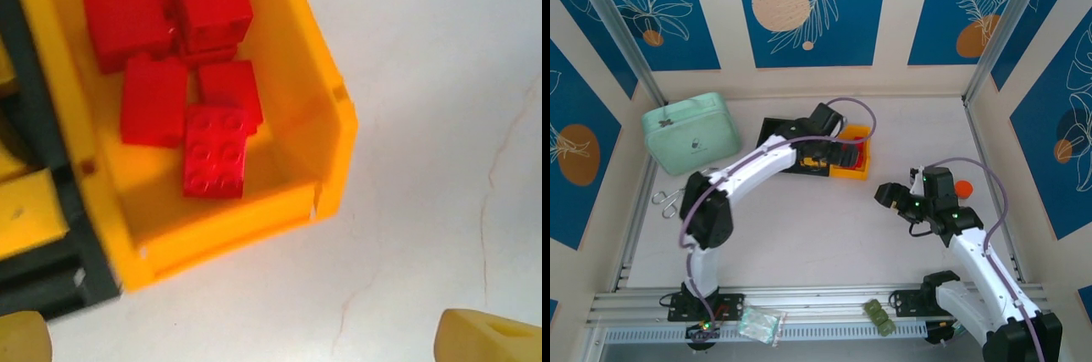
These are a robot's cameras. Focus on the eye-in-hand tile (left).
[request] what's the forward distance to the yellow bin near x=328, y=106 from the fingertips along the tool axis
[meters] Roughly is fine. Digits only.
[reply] 0.12
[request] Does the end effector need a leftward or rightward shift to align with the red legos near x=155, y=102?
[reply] left
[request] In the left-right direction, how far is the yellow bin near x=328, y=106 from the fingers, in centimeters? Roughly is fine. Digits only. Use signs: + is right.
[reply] +4
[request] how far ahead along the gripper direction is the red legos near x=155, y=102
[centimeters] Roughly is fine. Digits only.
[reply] 15
